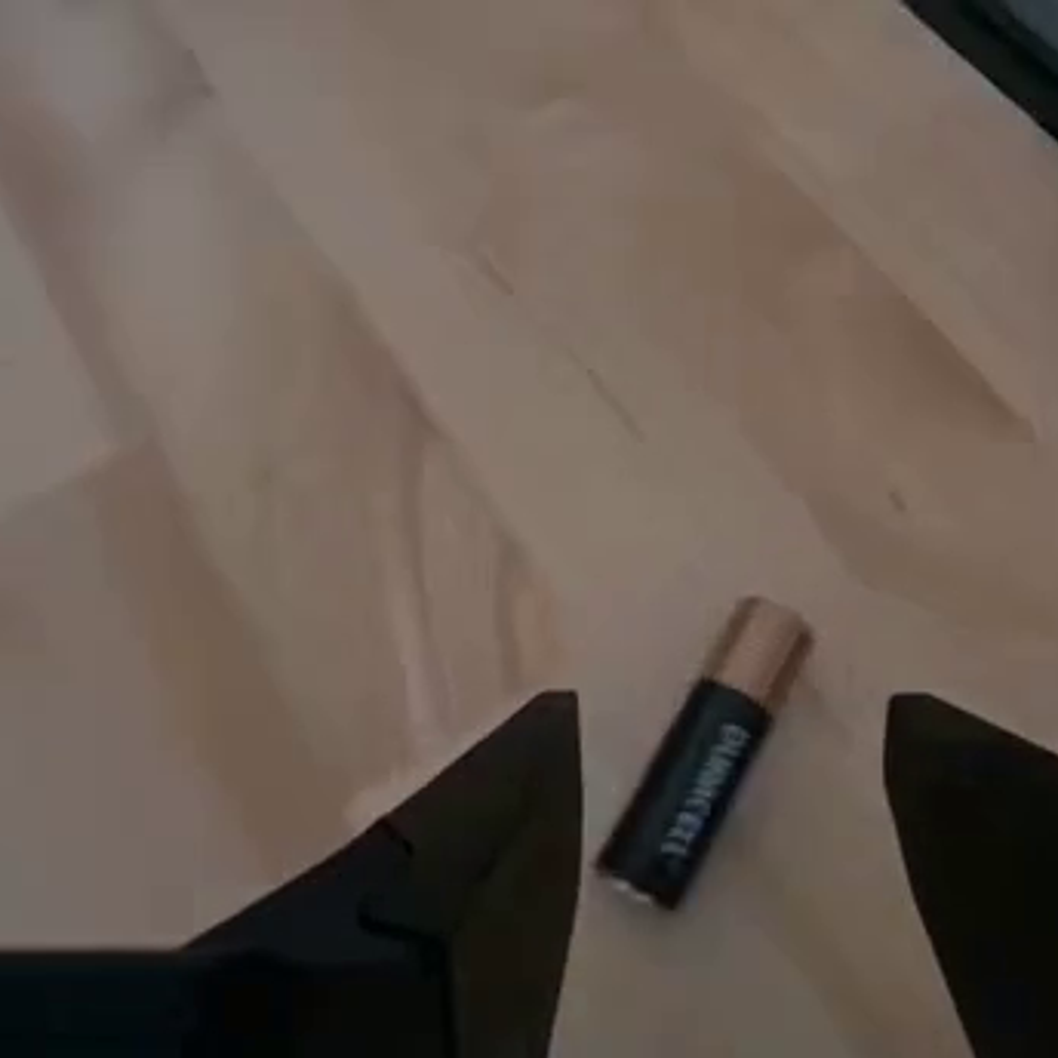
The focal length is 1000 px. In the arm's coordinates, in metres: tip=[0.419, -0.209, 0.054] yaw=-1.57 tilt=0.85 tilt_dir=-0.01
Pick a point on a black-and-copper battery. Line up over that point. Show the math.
Black-and-copper battery: pixel (699, 788)
Going straight down, the gripper lands at: (709, 833)
Gap right in the image ≈ -0.002 m
Gap up in the image ≈ 0.006 m
Image right, in the arm's axes = (cos(yaw), sin(yaw)) = (cos(-1.57), sin(-1.57)) = (0.001, -1.000)
Image up, in the arm's axes = (-sin(yaw), cos(yaw)) = (1.000, 0.001)
Move = gap right × image right + gap up × image up = -0.002 × (0.001, -1.000) + 0.006 × (1.000, 0.001) = (0.006, 0.002) m
Goal = tip + move = (0.419, -0.209) + (0.006, 0.002) = (0.425, -0.207) m
Length of the move = √(0.006² + 0.002²) = 0.006 m
Lined up already (within 0.02 m)? 0.006 < 0.02, so yes
